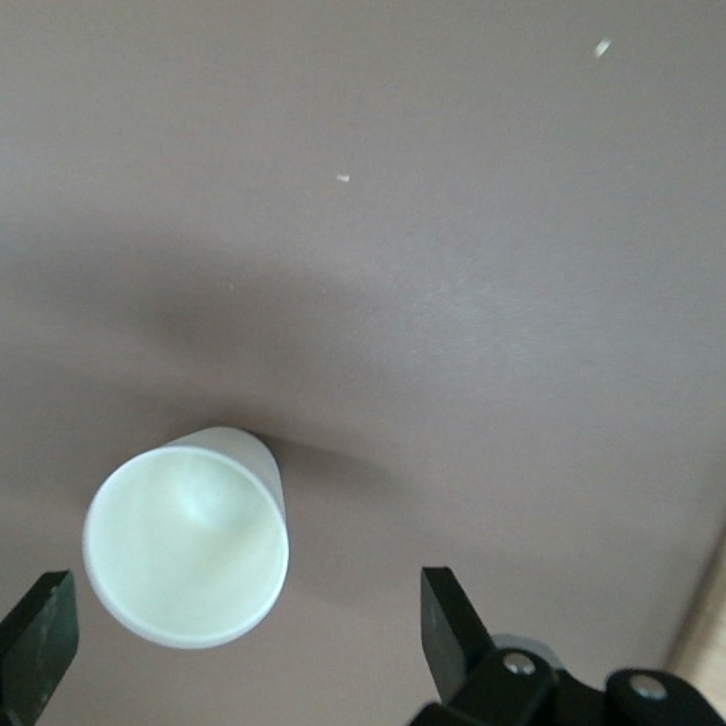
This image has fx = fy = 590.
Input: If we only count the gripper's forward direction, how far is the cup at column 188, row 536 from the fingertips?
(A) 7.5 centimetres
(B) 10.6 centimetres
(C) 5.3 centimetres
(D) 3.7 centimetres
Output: (B) 10.6 centimetres
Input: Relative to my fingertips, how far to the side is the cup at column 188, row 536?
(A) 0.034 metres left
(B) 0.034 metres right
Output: (A) 0.034 metres left
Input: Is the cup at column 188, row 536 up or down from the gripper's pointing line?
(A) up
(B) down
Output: (B) down
